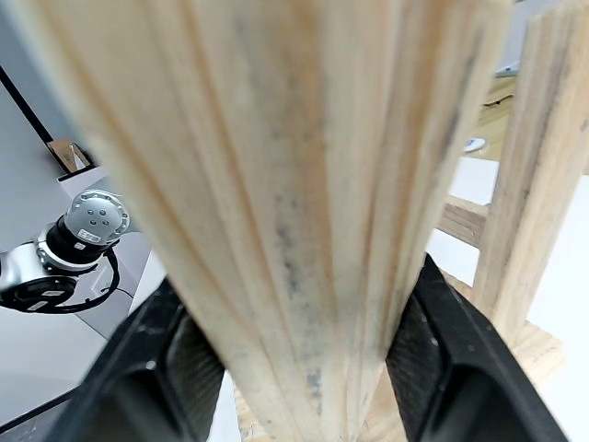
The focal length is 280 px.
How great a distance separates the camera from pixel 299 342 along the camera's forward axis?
0.200ft

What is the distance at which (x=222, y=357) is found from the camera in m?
0.067

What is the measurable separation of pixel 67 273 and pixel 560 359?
46.0cm

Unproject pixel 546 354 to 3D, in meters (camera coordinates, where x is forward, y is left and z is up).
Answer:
(0.181, -0.162, -0.081)

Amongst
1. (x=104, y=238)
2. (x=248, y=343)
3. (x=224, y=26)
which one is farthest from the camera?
(x=104, y=238)

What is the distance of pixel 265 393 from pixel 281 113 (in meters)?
0.069

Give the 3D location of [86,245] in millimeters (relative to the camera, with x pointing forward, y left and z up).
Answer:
(298, 226, -15)

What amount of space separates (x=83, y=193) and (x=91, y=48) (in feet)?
1.028

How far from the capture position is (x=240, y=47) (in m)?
0.037

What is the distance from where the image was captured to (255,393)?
7.5cm

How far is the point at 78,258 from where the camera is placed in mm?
307

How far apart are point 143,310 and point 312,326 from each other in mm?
37

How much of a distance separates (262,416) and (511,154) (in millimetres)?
119

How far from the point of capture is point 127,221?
29.0 cm

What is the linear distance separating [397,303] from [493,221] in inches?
2.90

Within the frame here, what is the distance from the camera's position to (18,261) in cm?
29.5

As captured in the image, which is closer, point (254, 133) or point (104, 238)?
point (254, 133)

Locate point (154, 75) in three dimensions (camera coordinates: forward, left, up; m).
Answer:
(0.039, 0.021, 0.022)

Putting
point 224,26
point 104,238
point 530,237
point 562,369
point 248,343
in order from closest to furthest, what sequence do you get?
point 224,26, point 248,343, point 530,237, point 562,369, point 104,238

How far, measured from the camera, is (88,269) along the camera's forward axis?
1.131 ft

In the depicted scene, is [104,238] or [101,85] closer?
[101,85]

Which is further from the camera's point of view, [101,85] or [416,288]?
[416,288]

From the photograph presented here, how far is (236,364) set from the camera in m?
0.068
